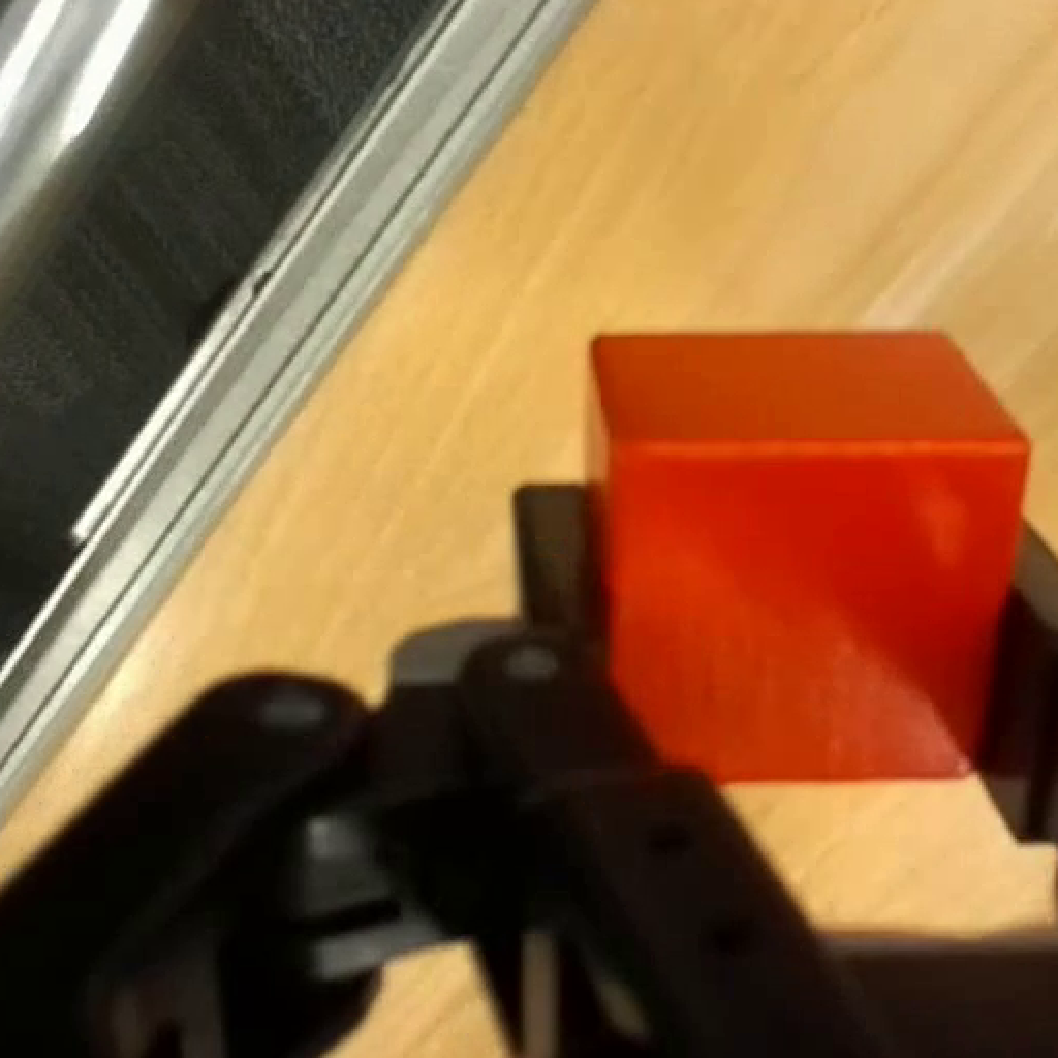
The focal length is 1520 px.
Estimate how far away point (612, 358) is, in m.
0.155
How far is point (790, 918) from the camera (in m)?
0.088
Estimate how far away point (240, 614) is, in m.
0.213
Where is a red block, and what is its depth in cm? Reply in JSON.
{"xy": [806, 602], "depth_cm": 14.1}
